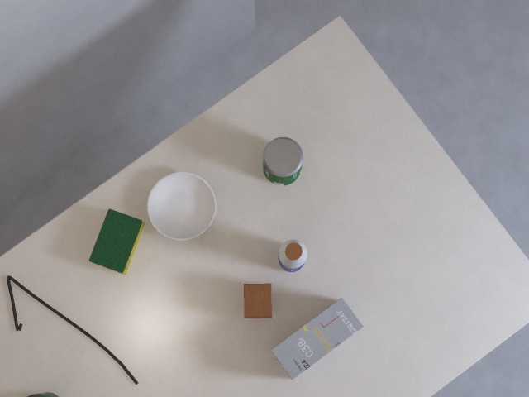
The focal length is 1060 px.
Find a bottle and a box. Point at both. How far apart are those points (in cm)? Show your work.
Bottle: pixel (292, 255), depth ~ 185.4 cm
Box: pixel (316, 338), depth ~ 189.6 cm
Gap across the image ~ 15.7 cm
Depth gap = 189.6 - 185.4 = 4.2 cm
Total distance = sqrt(gap across the image**2 + depth gap**2) = sqrt(15.7**2 + 4.2**2) = 16.3 cm
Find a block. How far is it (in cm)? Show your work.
Pixel: (257, 301)
Edges: (257, 284), (257, 318)
Size in the image = 318 - 284 = 34 px
True size ~ 6.1 cm
Depth = focal length * true size / size in the image = 1060 * 6.1 / 34 = 190.2 cm
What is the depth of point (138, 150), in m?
2.962
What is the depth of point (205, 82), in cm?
299.0
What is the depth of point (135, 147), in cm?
296.3
